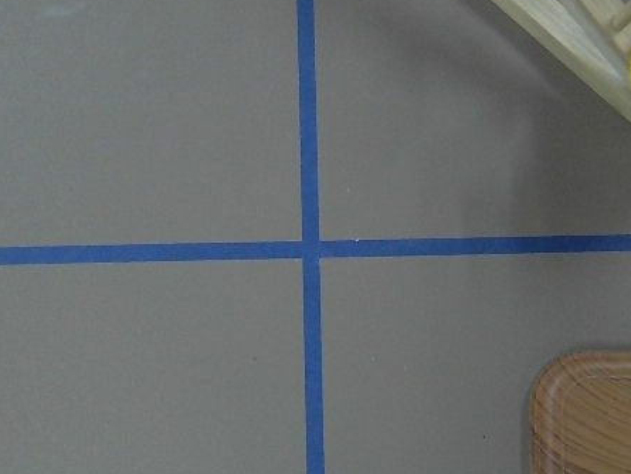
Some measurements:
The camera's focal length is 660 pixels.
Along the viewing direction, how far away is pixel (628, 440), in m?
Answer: 0.354 m
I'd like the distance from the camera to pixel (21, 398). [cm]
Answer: 37.2 cm
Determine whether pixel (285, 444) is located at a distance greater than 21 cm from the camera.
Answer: yes
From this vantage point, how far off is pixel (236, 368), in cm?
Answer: 37.4 cm
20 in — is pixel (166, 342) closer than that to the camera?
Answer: yes
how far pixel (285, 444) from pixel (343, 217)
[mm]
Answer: 134 mm
